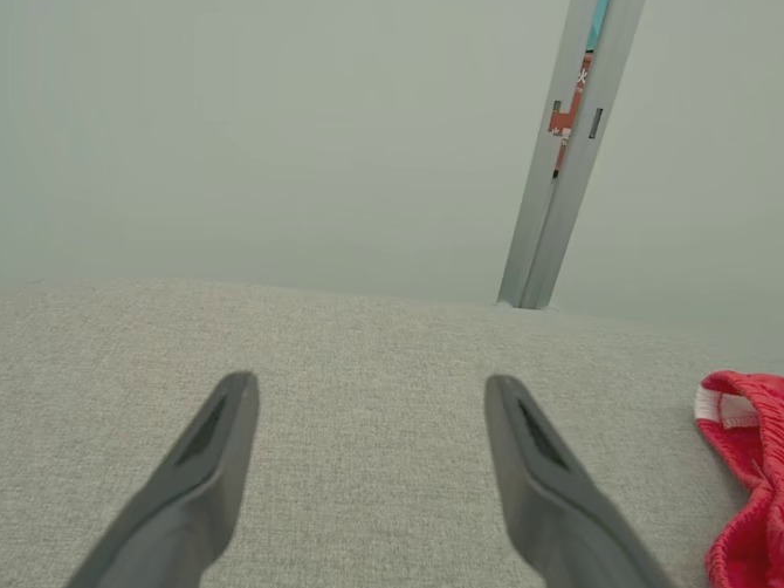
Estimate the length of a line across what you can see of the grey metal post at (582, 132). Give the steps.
Real size ~ 7.2 cm
Edge pixels: (547, 123), (603, 138)
Size in the image = sqrt((603 - 547)**2 + (138 - 123)**2) = 58 px
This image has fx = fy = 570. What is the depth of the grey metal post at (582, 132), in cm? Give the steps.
Depth = focal length * real size / size in the image = 570 * 7.2 / 58 = 70.8 cm
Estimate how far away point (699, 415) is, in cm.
33.2
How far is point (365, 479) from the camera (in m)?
0.275
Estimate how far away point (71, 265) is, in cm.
78.2
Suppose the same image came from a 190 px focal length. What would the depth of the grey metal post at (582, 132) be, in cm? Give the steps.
Depth = focal length * real size / size in the image = 190 * 7.2 / 58 = 23.6 cm
